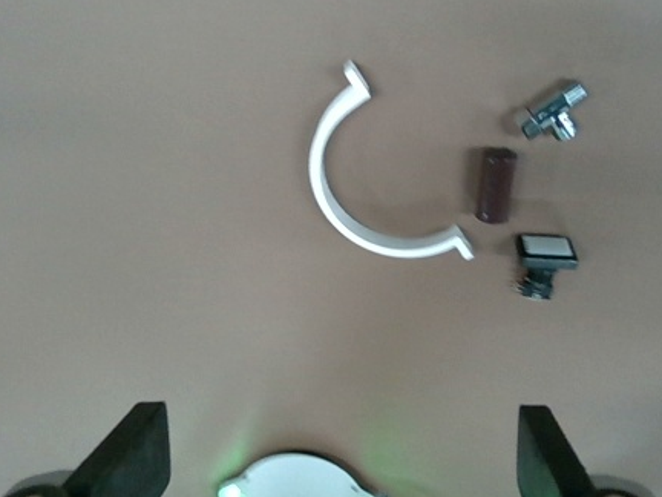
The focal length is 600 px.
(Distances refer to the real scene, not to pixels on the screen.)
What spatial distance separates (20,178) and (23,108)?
2.74 inches

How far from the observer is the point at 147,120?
523 mm

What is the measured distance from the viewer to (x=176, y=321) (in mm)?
626

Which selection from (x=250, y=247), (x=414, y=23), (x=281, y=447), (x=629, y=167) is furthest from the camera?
(x=281, y=447)

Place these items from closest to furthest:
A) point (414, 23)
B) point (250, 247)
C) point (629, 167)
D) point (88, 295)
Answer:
point (414, 23) < point (629, 167) < point (250, 247) < point (88, 295)

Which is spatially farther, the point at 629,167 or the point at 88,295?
the point at 88,295

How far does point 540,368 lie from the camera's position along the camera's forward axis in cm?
60.8

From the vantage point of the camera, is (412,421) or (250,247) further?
(412,421)

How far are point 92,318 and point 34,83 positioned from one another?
0.795 feet

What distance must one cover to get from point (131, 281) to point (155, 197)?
0.101 meters

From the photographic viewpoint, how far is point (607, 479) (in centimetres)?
67.4

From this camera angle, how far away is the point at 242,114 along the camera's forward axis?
510mm

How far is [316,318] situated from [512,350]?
20.2 cm

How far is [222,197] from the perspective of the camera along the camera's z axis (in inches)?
21.68

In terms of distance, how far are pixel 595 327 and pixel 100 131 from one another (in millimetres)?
502

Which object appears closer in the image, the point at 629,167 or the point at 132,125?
the point at 629,167

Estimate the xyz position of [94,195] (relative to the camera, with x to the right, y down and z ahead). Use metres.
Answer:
(-0.217, -0.050, 0.564)

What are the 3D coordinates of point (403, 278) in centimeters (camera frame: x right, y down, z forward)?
(7.1, 2.8, 57.3)

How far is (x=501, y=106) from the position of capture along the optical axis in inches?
18.93

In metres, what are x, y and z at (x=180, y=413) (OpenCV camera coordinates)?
(-0.167, 0.183, 0.688)

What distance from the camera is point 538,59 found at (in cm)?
45.9

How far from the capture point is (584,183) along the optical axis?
0.505 metres

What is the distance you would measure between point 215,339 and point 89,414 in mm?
192
